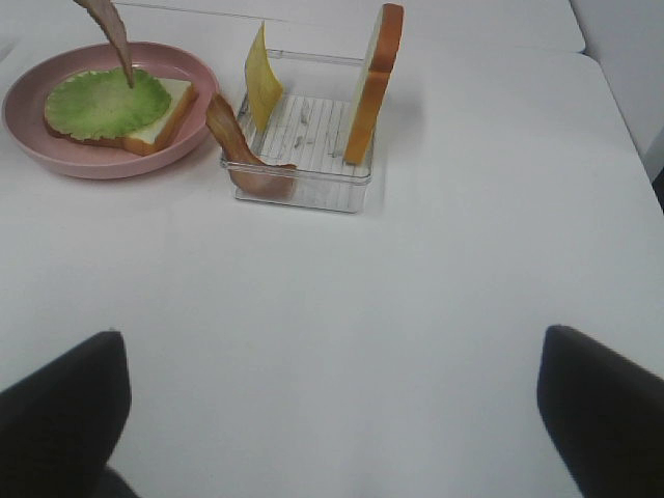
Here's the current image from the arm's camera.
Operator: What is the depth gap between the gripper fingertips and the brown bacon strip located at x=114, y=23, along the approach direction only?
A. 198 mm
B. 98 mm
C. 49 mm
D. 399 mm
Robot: D
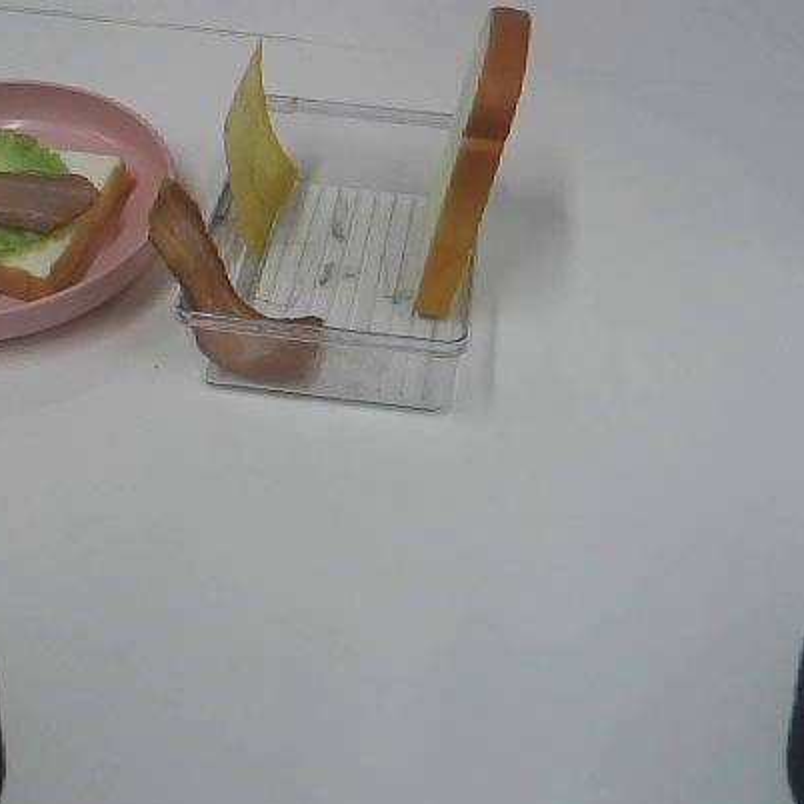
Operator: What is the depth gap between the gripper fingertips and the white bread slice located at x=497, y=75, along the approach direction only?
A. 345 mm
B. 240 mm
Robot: A
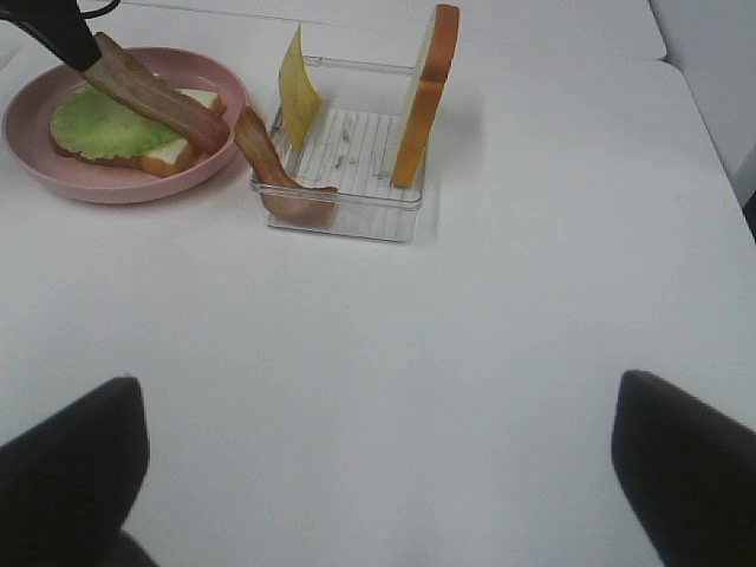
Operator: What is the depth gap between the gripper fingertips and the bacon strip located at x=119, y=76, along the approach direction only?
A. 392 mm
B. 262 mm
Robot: A
